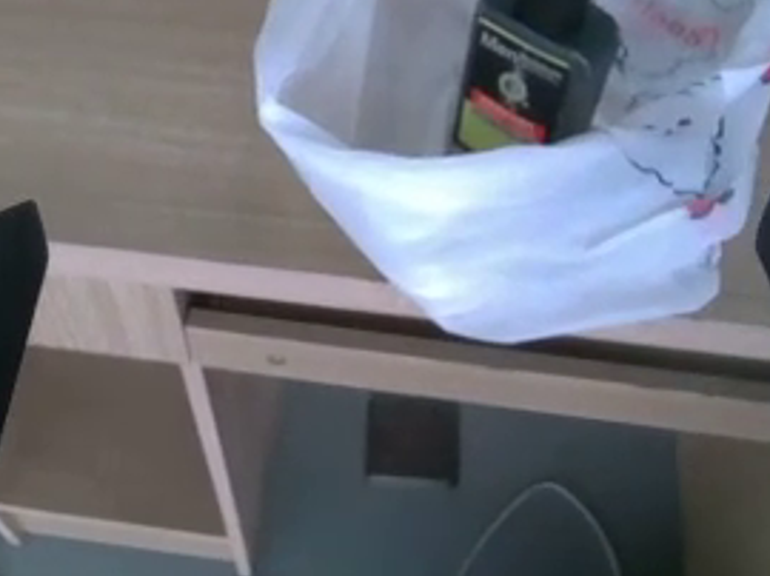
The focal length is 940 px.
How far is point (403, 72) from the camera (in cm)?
53.2
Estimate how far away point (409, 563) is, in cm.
108.8
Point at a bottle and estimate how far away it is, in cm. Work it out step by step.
Position in the image: (543, 61)
Opposite edges: (471, 32), (620, 57)
Span in pixels = √((620 - 471)² + (57 - 32)²) = 151 px
True span ≈ 6.9 cm
Depth = focal length · true span / span in pixels = 940 · 6.9 / 151 = 43.0 cm
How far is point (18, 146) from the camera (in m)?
0.508
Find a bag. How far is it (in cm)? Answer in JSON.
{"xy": [543, 240], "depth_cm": 40.1}
